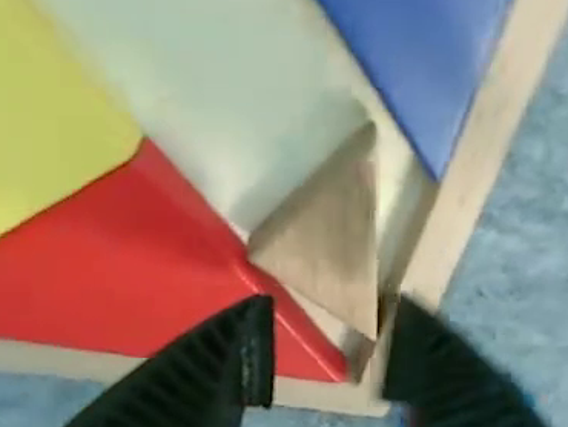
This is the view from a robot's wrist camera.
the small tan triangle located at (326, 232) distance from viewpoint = 12.5 centimetres
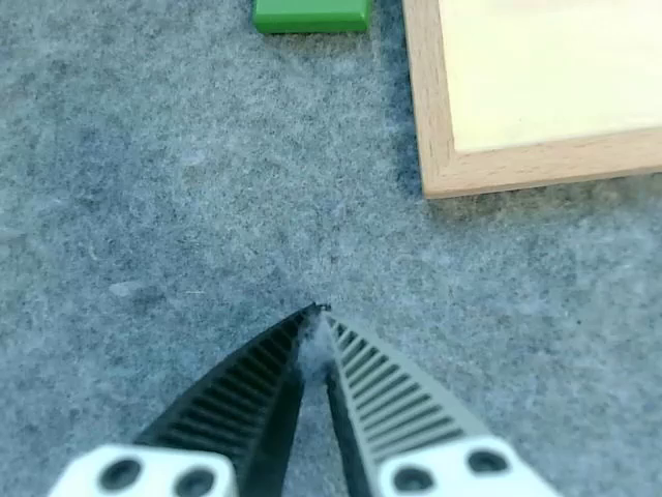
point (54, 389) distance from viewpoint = 15.2 centimetres
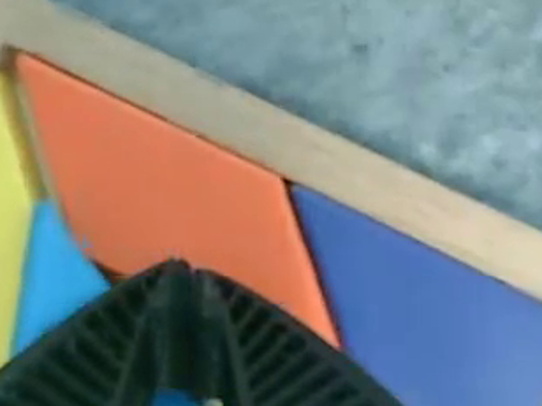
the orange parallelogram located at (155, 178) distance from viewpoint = 12.7 centimetres
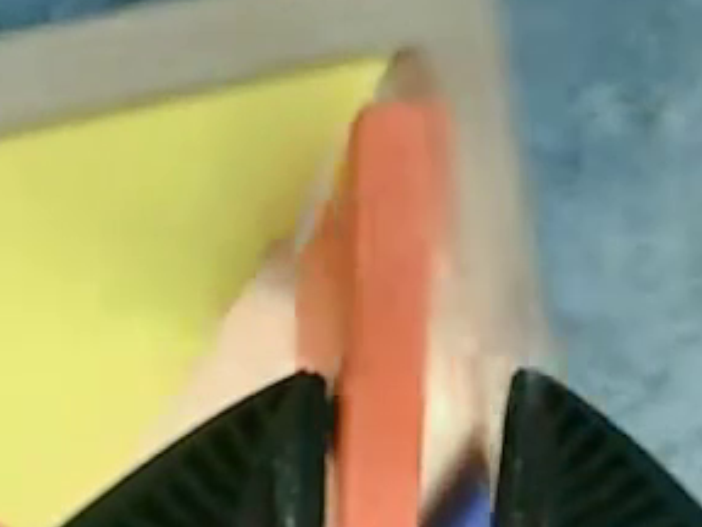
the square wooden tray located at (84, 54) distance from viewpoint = 11.9 centimetres
